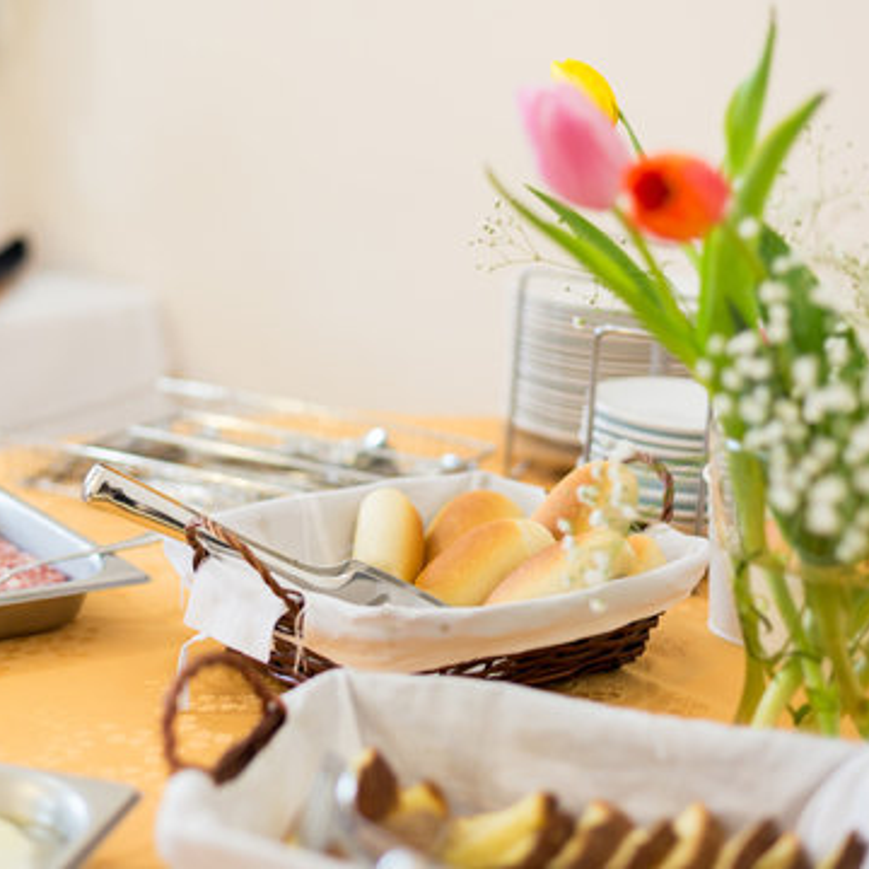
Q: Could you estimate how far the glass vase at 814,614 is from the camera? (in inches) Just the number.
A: 45
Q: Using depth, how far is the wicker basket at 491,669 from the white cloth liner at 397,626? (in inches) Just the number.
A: 4
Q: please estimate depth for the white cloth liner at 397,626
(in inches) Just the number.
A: 49
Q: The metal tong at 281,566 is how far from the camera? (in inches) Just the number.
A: 52
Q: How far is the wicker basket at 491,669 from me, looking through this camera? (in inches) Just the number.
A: 51
